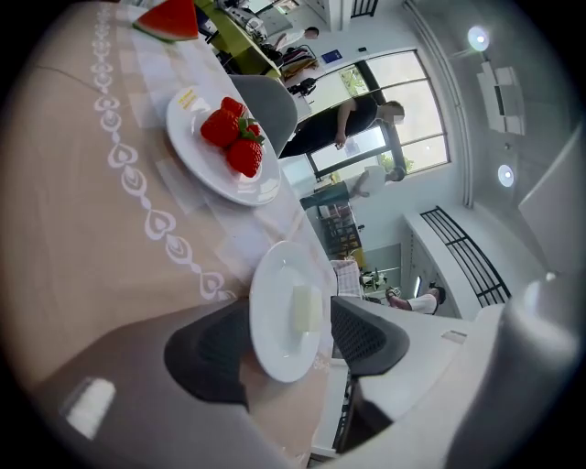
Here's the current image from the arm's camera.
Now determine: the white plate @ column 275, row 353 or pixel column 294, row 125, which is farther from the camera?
Pixel column 294, row 125
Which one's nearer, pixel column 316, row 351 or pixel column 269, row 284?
Pixel column 269, row 284
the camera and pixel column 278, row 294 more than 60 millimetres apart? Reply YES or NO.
YES
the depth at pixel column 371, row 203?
3658 millimetres
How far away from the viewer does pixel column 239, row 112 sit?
101 millimetres
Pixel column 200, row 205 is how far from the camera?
88 millimetres
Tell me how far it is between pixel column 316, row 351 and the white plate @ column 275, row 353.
75 millimetres
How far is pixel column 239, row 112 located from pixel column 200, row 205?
95 millimetres
